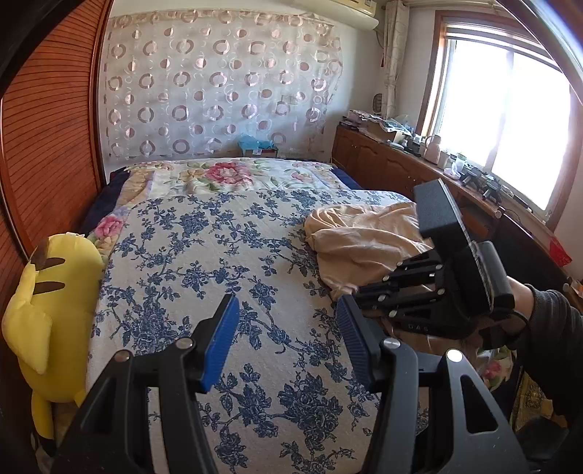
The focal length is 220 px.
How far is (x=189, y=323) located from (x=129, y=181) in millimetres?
1025

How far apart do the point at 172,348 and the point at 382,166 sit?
1935mm

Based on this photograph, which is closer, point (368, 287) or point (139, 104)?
point (368, 287)

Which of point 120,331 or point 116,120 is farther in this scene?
point 116,120

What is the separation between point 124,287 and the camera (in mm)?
210

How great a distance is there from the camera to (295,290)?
0.853 feet

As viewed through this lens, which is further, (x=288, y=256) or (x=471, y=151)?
(x=471, y=151)

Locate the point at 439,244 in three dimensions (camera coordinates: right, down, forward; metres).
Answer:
(0.101, 0.002, 0.128)

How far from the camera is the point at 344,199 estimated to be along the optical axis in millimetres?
481

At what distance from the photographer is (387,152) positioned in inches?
63.16

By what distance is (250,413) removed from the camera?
141 mm

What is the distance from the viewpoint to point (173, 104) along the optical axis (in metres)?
1.46

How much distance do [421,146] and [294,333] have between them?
196.3 centimetres

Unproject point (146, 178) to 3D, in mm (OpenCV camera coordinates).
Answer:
(-719, -317, 922)

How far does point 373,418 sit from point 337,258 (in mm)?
204

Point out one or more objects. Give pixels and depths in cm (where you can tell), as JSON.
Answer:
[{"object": "yellow plush toy", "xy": [55, 314]}, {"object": "wooden slatted wardrobe", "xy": [51, 128]}, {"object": "wooden cabinet", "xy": [394, 160], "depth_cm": 155.8}, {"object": "crumpled beige garment", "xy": [359, 235], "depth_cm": 30.8}, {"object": "pink flower quilt", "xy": [226, 175], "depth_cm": 113.5}, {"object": "blue flower blanket", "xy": [204, 263], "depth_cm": 27.0}]

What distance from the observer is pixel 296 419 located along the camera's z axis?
0.466 feet

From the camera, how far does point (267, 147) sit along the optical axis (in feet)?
6.26
